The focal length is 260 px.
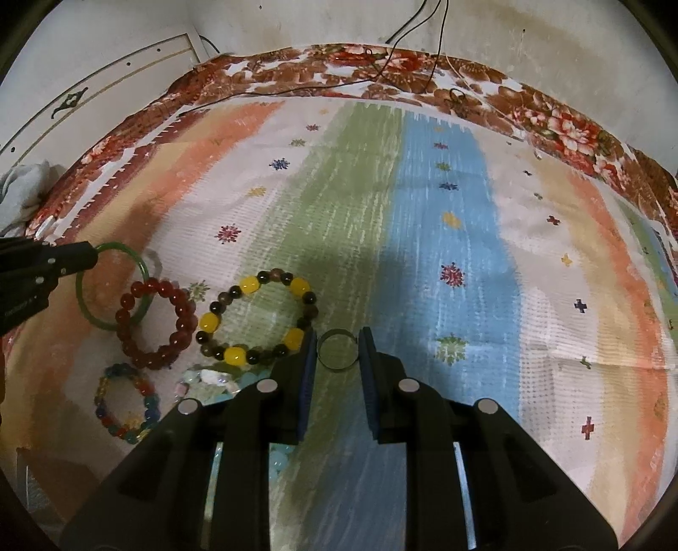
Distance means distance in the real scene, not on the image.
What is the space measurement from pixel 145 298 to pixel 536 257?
358 mm

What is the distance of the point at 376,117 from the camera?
363 mm

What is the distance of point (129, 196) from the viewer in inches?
10.47

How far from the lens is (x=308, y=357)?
9.7cm

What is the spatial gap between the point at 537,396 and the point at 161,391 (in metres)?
0.260

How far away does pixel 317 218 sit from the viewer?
0.227 metres

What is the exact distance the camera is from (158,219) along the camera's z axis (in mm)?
230

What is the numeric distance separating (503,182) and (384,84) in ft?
1.318

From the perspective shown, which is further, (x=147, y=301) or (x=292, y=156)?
(x=292, y=156)

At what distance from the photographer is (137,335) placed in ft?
0.511

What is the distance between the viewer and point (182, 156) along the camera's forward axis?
311 mm

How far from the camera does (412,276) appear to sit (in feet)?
0.619

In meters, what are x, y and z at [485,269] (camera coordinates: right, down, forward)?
(0.121, -0.004, 0.191)

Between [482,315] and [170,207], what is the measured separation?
320 mm

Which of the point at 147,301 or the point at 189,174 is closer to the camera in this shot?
the point at 147,301

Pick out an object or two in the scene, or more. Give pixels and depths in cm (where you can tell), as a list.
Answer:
- small metal ring (338, 350)
- striped cloth (445, 212): 23.1 cm

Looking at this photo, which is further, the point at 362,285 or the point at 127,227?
the point at 127,227

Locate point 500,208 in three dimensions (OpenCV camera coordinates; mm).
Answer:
(177, -72, 240)
